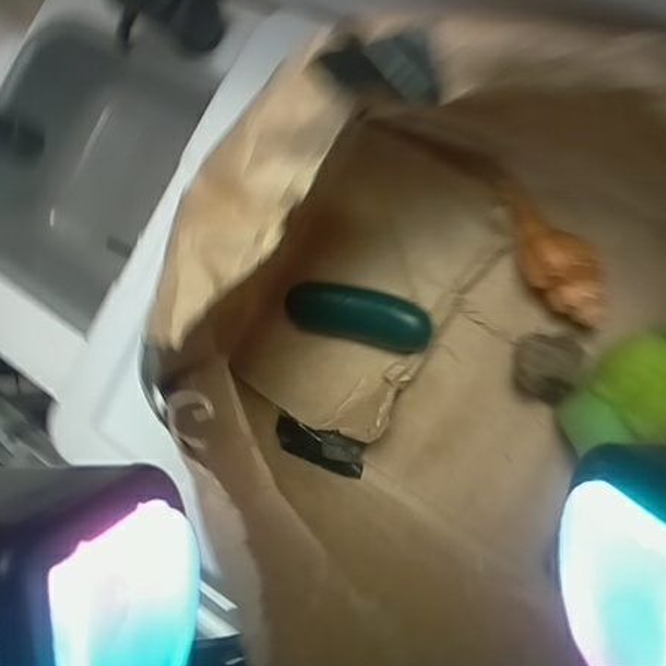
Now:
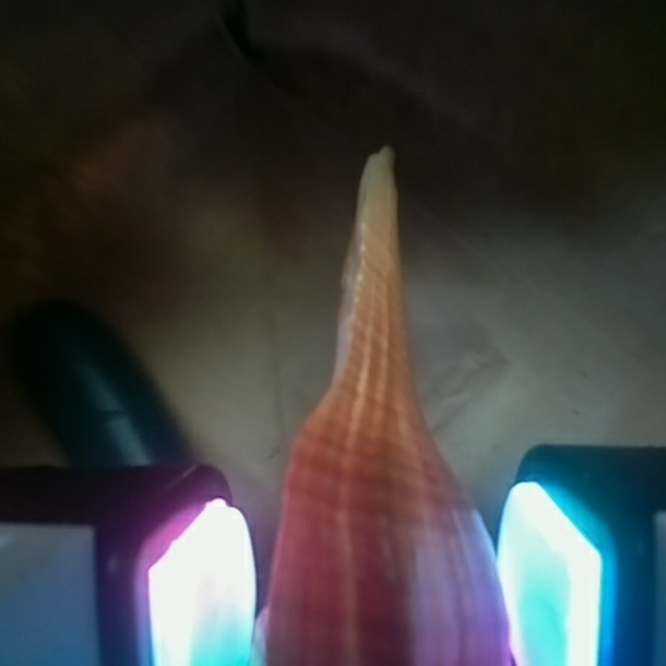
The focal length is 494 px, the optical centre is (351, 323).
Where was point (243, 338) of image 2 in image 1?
[393, 234]
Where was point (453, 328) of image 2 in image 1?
[493, 212]
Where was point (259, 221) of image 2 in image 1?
[390, 177]
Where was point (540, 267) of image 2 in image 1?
[534, 174]
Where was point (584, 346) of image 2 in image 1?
[561, 210]
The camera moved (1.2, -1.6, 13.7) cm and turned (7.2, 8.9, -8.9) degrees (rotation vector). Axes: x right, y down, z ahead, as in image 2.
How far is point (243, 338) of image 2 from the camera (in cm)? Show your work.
Match in image 1: (393, 234)
Lens distortion: small
Without the rotation = (393, 234) rotated by (-7.2, -8.9, 8.9) degrees = (325, 299)
Disparity in x = 325 - 243 = 82 px
Pixels from centre = 325 - 351 = -26 px
Depth = (focal length · move right - pixels from centre · move ahead) / disparity = (494 · 1.2 - (-26) · 13.7) / 82 = (592.8 - (-356.2)) / 82 = 949 / 82 = 11.6 cm
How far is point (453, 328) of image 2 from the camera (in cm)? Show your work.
Match in image 1: (493, 212)
Lens distortion: small
Without the rotation = (493, 212) rotated by (-7.2, -8.9, 8.9) degrees = (421, 294)
Disparity in y = 294 - 328 = -34 px
Pixels from centre = 294 - 323 = -29 px
Depth = (focal length · move down - pixels from centre · move ahead) / disparity = (494 · (-1.6) - (-29) · 13.7) / (-34) = (-790.4 - (-397.3)) / (-34) = -393.1 / (-34) = 11.6 cm
